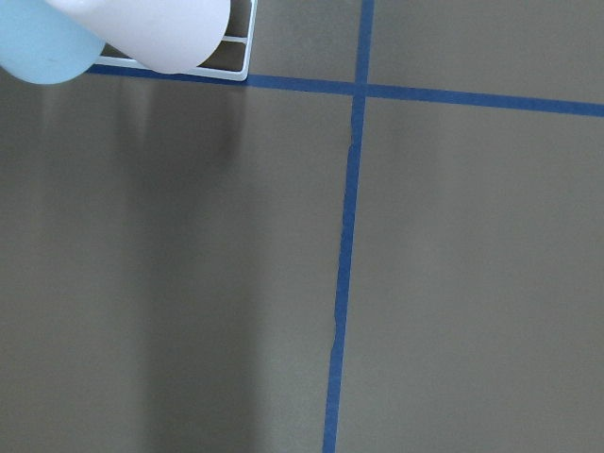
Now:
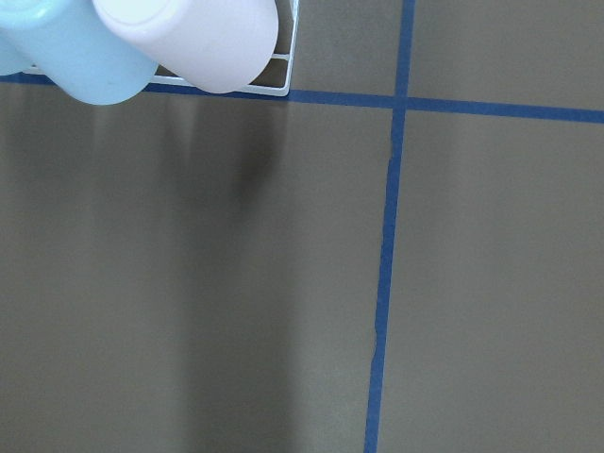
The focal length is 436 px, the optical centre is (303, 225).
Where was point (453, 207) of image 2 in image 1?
[413, 195]
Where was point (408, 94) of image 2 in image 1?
[368, 81]
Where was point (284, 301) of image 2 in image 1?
[242, 291]
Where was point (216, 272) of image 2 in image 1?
[172, 261]
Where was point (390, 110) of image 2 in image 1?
[350, 97]
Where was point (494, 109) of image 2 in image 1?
[454, 98]
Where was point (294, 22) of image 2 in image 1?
[253, 5]
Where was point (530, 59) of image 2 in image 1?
[489, 48]
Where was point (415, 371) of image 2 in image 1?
[375, 360]
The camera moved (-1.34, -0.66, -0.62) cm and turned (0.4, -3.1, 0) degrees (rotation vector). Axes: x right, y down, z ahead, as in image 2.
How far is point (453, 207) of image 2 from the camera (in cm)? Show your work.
Same point in image 1: (413, 195)
Lens distortion: small
Corrected for the turn = (413, 195) rotated by (-0.4, 3.1, 0) degrees = (438, 198)
Parallax in x = 438 - 453 = -15 px
Pixels from centre = 438 - 303 = 135 px
Depth = (focal length * move right - pixels from centre * move ahead) / parallax = (436 * (-1.34) - 135 * (-0.62)) / (-15) = (-584.24 - (-83.7)) / (-15) = -500.54 / (-15) = 33.4 cm
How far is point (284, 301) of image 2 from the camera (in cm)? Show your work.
Same point in image 1: (242, 291)
Lens distortion: small
Corrected for the turn = (242, 291) rotated by (-0.4, 3.1, 0) degrees = (266, 294)
Parallax in x = 266 - 284 = -18 px
Pixels from centre = 266 - 303 = -37 px
Depth = (focal length * move right - pixels from centre * move ahead) / parallax = (436 * (-1.34) - (-37) * (-0.62)) / (-18) = (-584.24 - 22.94) / (-18) = -607.18 / (-18) = 33.7 cm
